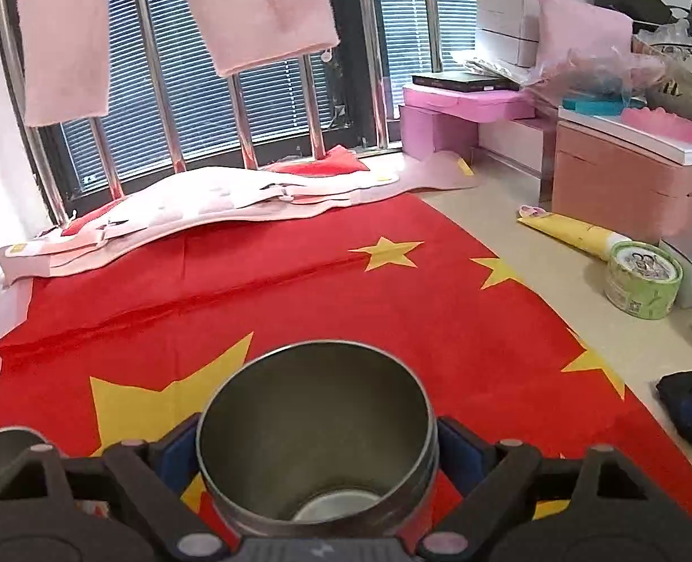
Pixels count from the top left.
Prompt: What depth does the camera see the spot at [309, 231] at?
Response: Roughly 52.0cm.

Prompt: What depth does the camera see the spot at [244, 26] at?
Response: Roughly 54.8cm.

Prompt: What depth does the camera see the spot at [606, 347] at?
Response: Roughly 29.4cm.

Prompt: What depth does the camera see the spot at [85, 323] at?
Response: Roughly 39.1cm.

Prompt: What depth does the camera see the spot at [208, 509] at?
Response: Roughly 20.8cm.

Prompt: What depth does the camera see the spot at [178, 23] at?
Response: Roughly 60.3cm.

